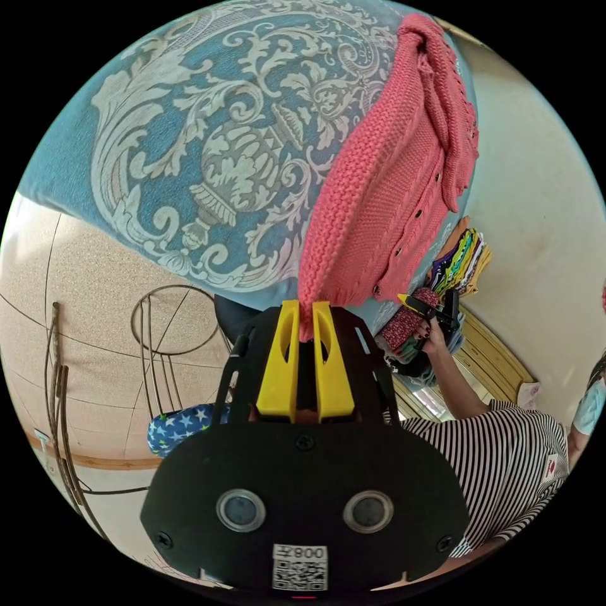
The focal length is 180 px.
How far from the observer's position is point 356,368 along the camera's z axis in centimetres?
7.7

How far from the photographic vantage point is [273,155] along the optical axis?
0.416 feet

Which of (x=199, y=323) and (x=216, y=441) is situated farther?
(x=199, y=323)

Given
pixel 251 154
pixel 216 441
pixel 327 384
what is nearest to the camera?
pixel 216 441

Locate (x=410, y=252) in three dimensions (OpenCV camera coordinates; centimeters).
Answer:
(29.5, -15.6, 42.9)

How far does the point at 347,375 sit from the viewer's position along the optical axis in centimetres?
7.5

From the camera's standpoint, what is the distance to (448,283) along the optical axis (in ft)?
2.816

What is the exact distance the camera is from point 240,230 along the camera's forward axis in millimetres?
155

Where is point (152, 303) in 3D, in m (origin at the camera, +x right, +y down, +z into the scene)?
(-0.777, -0.026, 0.707)

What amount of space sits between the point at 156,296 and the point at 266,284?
0.843 metres

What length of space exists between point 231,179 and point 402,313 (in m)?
0.989

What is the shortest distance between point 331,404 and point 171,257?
16.9cm

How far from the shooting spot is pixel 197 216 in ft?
0.397

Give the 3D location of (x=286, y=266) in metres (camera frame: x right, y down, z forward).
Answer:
(-0.023, -0.054, 0.222)

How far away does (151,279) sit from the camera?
636 mm

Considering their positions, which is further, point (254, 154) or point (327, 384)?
point (254, 154)

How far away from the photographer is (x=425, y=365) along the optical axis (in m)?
0.820

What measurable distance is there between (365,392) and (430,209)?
19.93 inches

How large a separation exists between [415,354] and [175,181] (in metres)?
1.101

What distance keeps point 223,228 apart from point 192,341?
1.156 metres

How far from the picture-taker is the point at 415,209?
0.311 metres

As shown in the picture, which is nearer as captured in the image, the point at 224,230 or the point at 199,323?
the point at 224,230

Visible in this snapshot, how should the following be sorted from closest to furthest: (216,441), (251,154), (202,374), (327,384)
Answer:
1. (216,441)
2. (327,384)
3. (251,154)
4. (202,374)
